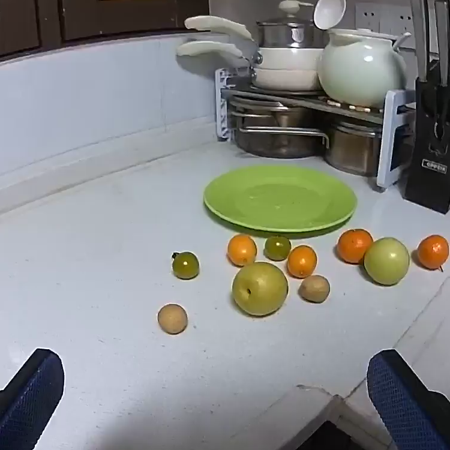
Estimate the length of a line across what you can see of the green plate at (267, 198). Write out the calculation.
Actual size ~ 21.7 cm
Opposite edges: (204, 199), (356, 199)
Size in the image = 356 - 204 = 152 px
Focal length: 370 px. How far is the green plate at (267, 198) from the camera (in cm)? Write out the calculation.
Depth = focal length * actual size / size in the image = 370 * 21.7 / 152 = 52.8 cm
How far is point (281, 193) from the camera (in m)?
0.55
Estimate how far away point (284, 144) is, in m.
0.69
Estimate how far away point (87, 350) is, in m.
0.30
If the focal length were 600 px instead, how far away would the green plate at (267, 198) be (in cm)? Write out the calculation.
Depth = focal length * actual size / size in the image = 600 * 21.7 / 152 = 85.7 cm
